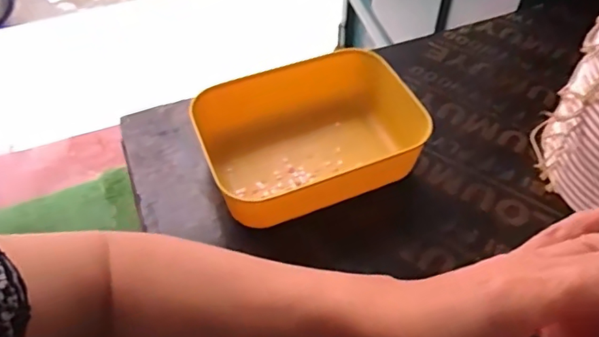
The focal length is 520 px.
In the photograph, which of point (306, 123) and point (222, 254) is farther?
point (306, 123)

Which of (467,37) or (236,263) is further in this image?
(467,37)

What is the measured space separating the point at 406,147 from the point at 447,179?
7.6cm

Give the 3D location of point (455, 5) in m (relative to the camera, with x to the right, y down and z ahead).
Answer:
(0.292, -0.305, 0.949)

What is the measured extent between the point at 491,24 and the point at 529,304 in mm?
474

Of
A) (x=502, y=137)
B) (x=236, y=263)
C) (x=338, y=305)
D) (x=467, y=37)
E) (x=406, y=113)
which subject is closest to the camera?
(x=338, y=305)

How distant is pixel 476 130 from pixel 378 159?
0.150 m

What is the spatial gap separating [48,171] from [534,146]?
1.499 m

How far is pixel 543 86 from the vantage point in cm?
56.0

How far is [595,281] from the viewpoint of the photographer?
0.771 feet

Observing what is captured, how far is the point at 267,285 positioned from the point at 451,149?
0.254m

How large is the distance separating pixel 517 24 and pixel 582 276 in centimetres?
47.2

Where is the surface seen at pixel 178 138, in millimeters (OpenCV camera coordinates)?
(-118, -29, 508)

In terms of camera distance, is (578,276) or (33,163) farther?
(33,163)

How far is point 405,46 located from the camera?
60.3 cm

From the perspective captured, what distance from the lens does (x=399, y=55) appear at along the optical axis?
1.955 ft

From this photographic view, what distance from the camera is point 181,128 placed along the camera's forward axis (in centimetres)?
50.9

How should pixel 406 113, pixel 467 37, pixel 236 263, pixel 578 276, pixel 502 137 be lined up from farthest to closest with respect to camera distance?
pixel 467 37 > pixel 502 137 > pixel 406 113 > pixel 236 263 > pixel 578 276

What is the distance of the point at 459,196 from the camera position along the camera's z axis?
0.457 meters

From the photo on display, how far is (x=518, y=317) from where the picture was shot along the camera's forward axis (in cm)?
24.4

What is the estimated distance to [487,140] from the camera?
50.6 cm

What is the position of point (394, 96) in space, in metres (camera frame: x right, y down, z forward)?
(0.086, -0.065, 0.465)

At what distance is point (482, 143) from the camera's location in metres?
0.505
